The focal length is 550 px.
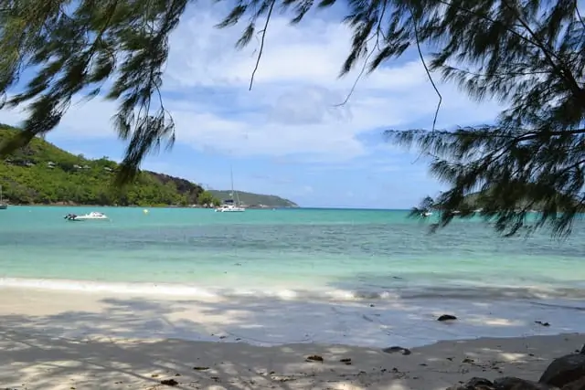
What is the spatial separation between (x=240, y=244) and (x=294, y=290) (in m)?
12.4

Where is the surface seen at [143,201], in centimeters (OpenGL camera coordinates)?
(-102, -4, -376)

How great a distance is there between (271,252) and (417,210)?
15893 mm

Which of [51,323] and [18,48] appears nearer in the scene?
[18,48]

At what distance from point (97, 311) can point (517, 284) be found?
8889 millimetres

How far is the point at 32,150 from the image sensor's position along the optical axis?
240cm

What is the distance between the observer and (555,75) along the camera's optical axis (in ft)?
11.1

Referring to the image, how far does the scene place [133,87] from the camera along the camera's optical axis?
242 centimetres

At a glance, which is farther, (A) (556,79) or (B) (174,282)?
(B) (174,282)

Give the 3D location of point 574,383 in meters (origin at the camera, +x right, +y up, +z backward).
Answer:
(1.53, -1.02, -2.99)

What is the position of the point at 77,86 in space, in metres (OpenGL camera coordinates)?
(-0.89, 0.45, -2.28)

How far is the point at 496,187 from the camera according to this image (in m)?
3.45

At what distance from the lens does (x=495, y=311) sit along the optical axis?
8.27 metres

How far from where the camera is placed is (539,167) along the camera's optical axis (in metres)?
3.36

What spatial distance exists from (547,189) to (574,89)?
0.65 meters

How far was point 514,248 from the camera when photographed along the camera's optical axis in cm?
2111

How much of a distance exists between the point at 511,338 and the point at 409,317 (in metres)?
1.67

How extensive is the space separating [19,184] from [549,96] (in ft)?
11.2

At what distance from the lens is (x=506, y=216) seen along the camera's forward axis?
3684 mm

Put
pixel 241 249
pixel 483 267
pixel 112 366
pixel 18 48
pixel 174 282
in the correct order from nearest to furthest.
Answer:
pixel 18 48, pixel 112 366, pixel 174 282, pixel 483 267, pixel 241 249

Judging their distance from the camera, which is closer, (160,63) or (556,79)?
(160,63)

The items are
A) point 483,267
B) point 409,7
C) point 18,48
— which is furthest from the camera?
point 483,267

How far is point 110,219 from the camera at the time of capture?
151 feet
